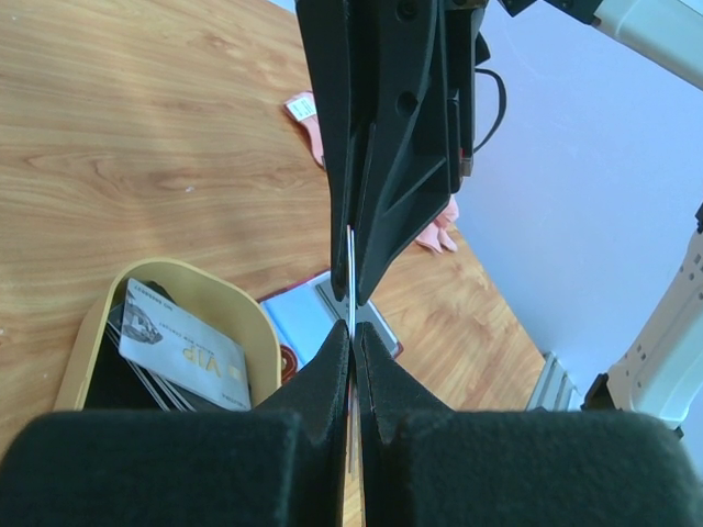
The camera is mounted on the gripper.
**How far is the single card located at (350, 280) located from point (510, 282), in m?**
about 0.700 metres

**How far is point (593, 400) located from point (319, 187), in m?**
about 0.372 metres

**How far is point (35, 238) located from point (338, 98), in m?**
about 0.187 metres

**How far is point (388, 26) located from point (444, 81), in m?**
about 0.033 metres

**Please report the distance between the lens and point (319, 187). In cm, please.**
about 52.7 centimetres

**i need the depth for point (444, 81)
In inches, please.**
about 7.7 inches

